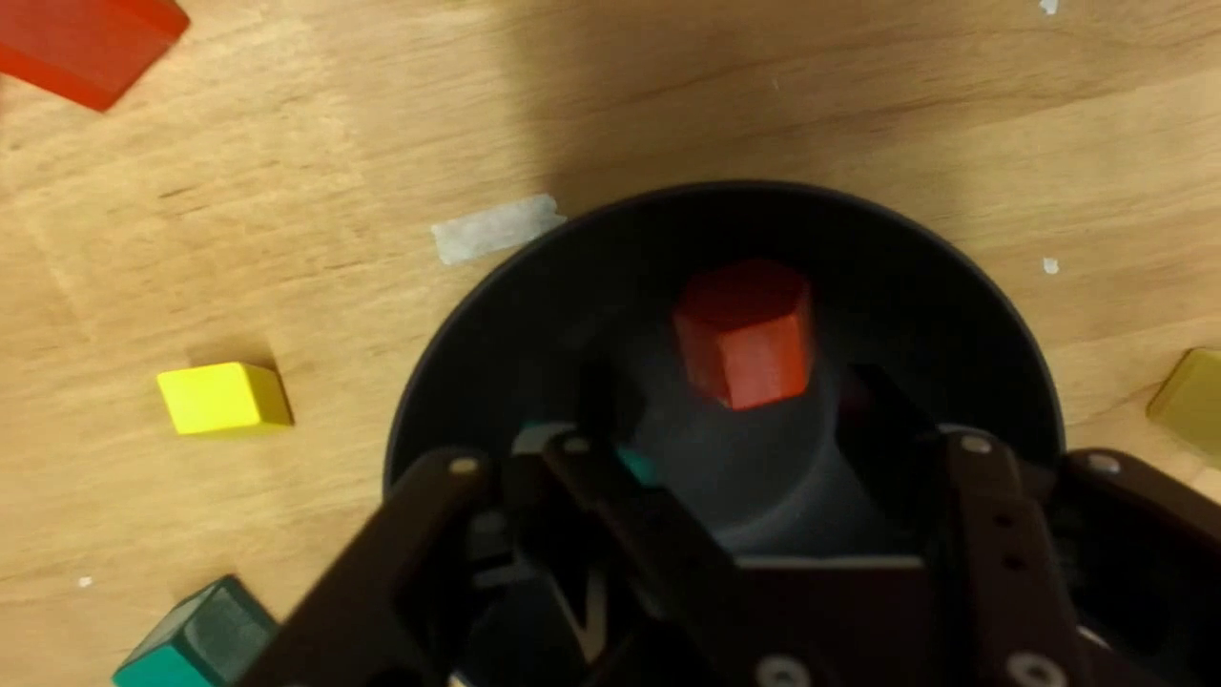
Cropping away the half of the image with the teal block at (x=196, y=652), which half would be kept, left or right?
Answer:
right
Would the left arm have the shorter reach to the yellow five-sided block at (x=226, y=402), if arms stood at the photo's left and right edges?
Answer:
yes
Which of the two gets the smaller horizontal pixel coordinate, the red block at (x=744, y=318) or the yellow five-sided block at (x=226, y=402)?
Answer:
the yellow five-sided block
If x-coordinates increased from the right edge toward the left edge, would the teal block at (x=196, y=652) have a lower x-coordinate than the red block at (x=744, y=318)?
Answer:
no
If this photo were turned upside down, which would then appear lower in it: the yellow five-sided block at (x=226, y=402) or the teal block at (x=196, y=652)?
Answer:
the yellow five-sided block
